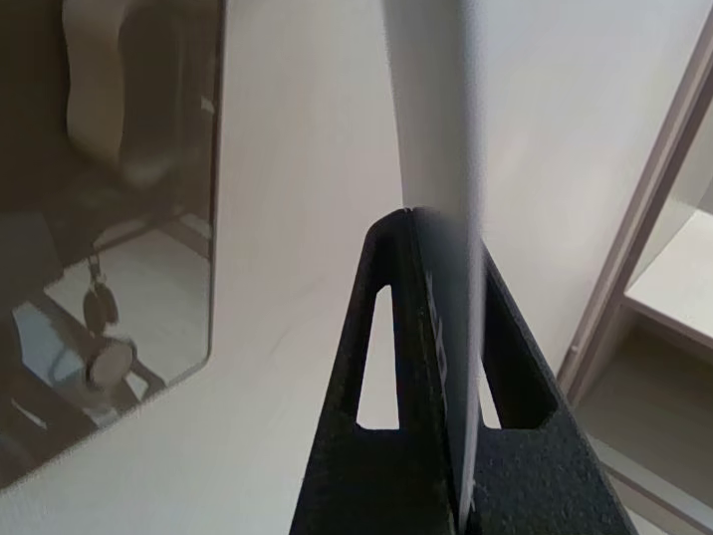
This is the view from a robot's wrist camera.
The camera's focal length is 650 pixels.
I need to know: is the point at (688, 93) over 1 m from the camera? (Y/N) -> N.
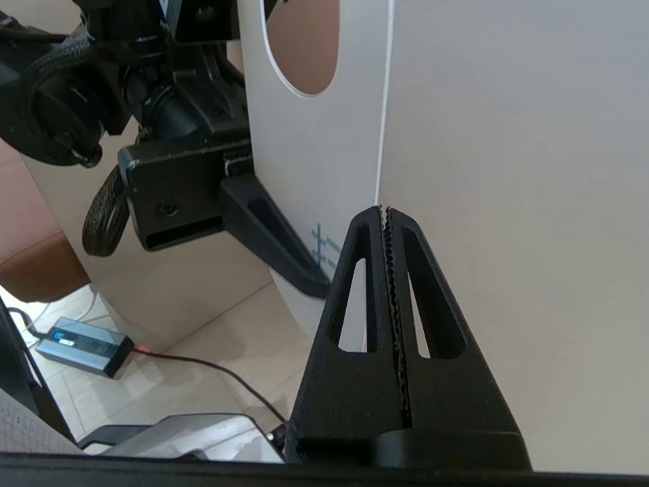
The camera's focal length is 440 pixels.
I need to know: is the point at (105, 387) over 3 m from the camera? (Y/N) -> N.
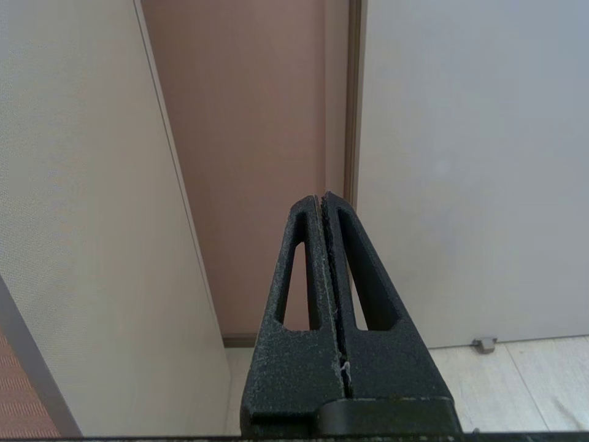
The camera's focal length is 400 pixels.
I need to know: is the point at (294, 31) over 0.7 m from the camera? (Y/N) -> N.
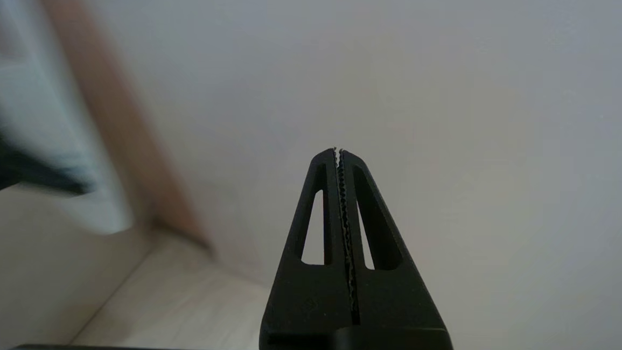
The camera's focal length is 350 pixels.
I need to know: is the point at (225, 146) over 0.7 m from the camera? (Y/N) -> N.
